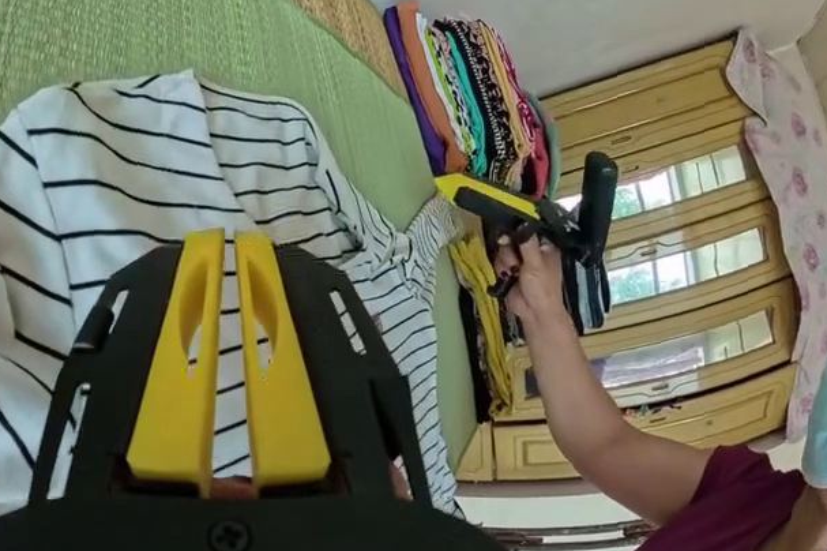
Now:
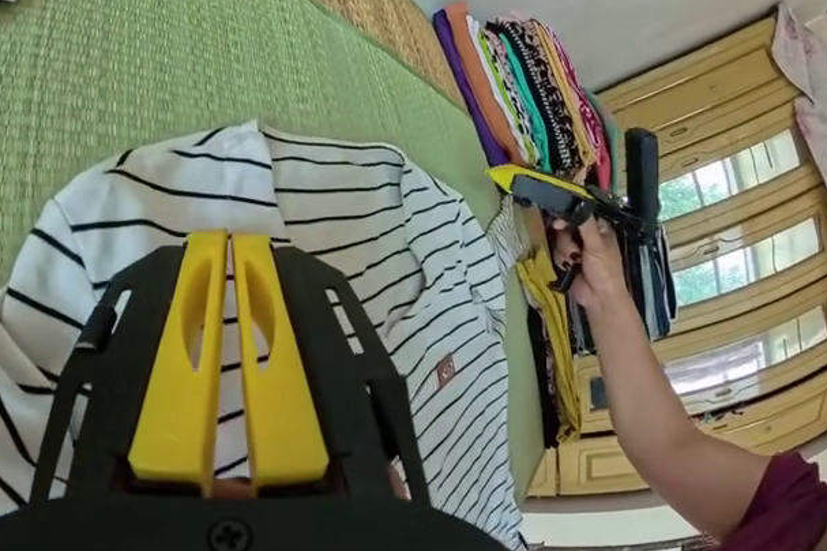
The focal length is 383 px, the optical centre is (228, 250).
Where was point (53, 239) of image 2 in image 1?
[11, 140]
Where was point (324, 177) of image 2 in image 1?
[255, 129]
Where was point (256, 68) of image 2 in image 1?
[204, 31]
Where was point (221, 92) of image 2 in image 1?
[170, 46]
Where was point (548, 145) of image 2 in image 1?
[485, 137]
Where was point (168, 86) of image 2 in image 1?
[123, 35]
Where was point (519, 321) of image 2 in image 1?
[450, 298]
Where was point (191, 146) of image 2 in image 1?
[133, 87]
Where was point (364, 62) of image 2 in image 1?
[308, 40]
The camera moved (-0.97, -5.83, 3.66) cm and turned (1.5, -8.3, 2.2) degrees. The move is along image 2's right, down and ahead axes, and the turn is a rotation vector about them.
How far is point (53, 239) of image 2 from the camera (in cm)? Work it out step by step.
Same point in image 1: (11, 140)
Lens distortion: too large to triangulate
Depth by eye ≈ 22.7 cm
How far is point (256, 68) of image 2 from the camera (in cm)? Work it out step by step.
Same point in image 1: (204, 31)
Lens distortion: too large to triangulate
Depth by eye ≈ 42.2 cm
